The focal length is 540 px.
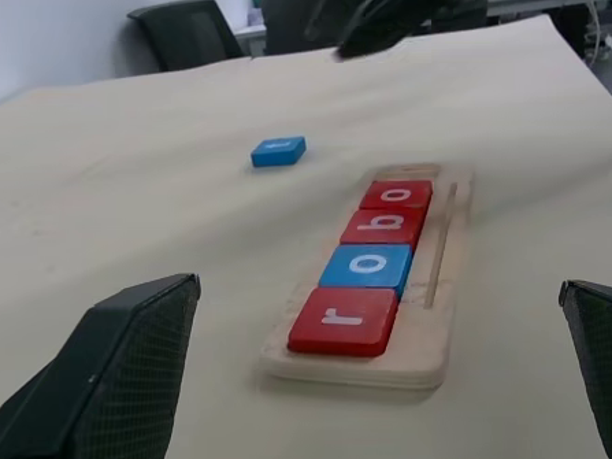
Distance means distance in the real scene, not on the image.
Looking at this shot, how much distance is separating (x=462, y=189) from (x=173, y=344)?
22.7cm

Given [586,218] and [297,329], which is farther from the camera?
[586,218]

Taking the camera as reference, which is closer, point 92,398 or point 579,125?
point 92,398

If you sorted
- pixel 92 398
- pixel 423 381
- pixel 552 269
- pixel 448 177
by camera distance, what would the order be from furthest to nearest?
1. pixel 448 177
2. pixel 552 269
3. pixel 423 381
4. pixel 92 398

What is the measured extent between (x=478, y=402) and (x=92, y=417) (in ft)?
0.430

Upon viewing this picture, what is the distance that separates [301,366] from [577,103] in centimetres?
32.5

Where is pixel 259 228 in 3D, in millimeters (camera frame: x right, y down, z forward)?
(-26, 0, 308)

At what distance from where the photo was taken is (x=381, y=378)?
0.564 ft

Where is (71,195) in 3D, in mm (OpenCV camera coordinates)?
(-179, -26, 428)

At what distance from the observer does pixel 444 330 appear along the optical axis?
184mm

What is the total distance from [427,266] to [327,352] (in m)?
0.065

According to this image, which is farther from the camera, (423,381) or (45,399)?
(423,381)

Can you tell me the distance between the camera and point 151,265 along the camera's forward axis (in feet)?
0.956

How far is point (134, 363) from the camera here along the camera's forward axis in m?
0.073

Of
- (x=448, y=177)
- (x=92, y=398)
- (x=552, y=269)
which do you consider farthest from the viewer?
(x=448, y=177)

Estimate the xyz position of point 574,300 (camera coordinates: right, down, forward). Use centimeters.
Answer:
(5.0, 1.3, 9.6)

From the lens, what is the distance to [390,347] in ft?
0.589

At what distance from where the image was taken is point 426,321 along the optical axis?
18.9 centimetres

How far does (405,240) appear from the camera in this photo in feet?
0.767

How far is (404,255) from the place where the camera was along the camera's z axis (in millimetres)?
220

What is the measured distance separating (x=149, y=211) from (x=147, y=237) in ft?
0.134

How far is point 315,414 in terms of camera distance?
172 millimetres

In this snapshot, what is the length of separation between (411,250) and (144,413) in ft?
0.544
